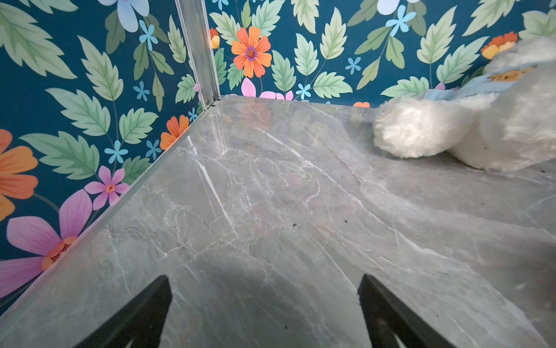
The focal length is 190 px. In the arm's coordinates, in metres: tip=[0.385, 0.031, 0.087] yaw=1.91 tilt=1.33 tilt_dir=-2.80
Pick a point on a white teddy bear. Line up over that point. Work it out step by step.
White teddy bear: pixel (491, 121)
Going straight down, the gripper lands at: (271, 330)
Error right in the image ≈ 0.224 m
Error up in the image ≈ 0.139 m
Image right, in the arm's axes = (cos(yaw), sin(yaw)) = (cos(1.91), sin(1.91)) = (-0.333, 0.943)
Image up, in the arm's axes = (-sin(yaw), cos(yaw)) = (-0.943, -0.333)
Move = error right * image right + error up * image up = 0.224 * (-0.333, 0.943) + 0.139 * (-0.943, -0.333) = (-0.206, 0.165) m
Goal = tip + move = (0.385, 0.031) + (-0.206, 0.165) = (0.179, 0.196) m
Distance to move = sqrt((-0.206)^2 + 0.165^2) = 0.264 m
Lined up before the move (within 0.02 m)? 0.264 >= 0.02, so no
